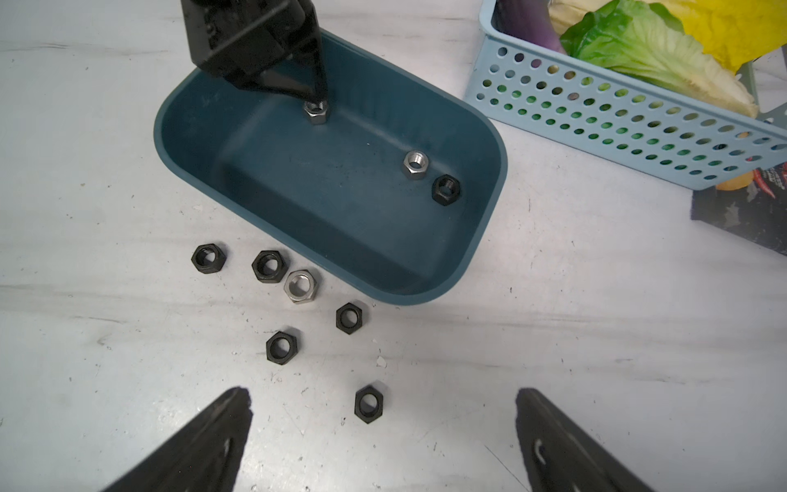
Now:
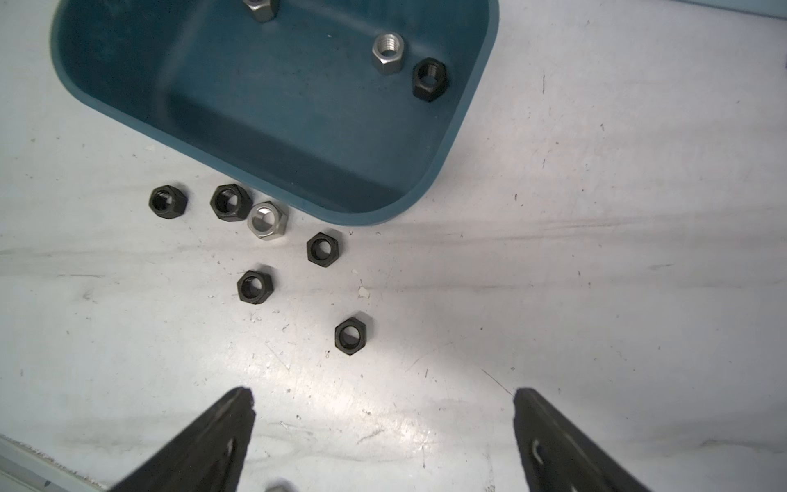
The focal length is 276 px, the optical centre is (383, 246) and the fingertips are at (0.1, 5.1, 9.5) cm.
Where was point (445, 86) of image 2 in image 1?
[457, 197]
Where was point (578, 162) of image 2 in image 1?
[557, 268]
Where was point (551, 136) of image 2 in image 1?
[536, 245]
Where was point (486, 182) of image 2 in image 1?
[487, 275]
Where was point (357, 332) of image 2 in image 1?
[375, 401]
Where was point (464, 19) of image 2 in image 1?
[478, 154]
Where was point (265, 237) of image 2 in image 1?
[298, 301]
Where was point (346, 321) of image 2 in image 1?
[365, 388]
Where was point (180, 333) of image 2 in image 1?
[195, 389]
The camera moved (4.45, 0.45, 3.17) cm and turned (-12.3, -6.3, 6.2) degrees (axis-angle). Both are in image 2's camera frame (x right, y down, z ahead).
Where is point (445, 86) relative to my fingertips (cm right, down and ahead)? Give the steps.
Match in image 1: (457, 197)
Lens distortion: small
Without the rotation = (457, 197) rotated by (12.3, 6.3, -6.2) degrees = (487, 119)
Disparity in x = 487 - 445 = 42 px
Pixels from centre = 487 - 383 = 104 px
Depth = (focal length * move right - pixels from centre * move ahead) / disparity = (276 * 4.45 - 104 * 3.17) / 42 = (1228.2 - 329.68) / 42 = 898.52 / 42 = 21.4 cm
Right of the camera: about 4.8 cm
Down from the camera: about -11.6 cm
Offset = (right, down, depth) - fingertips = (4.8, -11.6, 21.4) - (0.1, 5.1, 9.5) = (4.7, -16.7, 11.9) cm
Between the fingers? no
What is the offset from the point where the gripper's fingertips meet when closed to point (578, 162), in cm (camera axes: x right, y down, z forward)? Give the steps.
Match in image 1: (557, 268)
Lens distortion: small
Without the rotation = (557, 268) rotated by (12.3, 6.3, -6.2) degrees = (604, 185)
Disparity in x = 604 - 578 = 26 px
Pixels from centre = 604 - 383 = 221 px
Depth = (focal length * move right - pixels from centre * move ahead) / disparity = (276 * 4.45 - 221 * 3.17) / 26 = (1228.2 - 700.57) / 26 = 527.63 / 26 = 20.3 cm
Right of the camera: about 14.4 cm
Down from the camera: about -5.8 cm
Offset = (right, down, depth) - fingertips = (14.4, -5.8, 20.3) - (0.1, 5.1, 9.5) = (14.3, -10.9, 10.8) cm
Between the fingers? no
